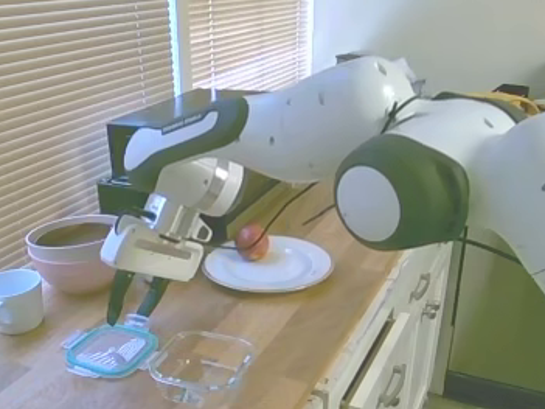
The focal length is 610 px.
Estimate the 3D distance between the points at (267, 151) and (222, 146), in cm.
5.7
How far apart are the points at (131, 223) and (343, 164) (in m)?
0.371
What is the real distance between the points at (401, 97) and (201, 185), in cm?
32.7
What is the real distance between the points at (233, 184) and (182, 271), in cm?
22.7
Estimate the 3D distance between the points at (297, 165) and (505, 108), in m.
0.208
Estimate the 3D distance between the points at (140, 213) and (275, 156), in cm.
31.1
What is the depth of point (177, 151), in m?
0.764
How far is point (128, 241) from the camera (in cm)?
93.1
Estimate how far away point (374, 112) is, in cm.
58.9
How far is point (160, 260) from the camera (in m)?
0.997
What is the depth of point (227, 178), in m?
0.863
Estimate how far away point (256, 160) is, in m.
0.708
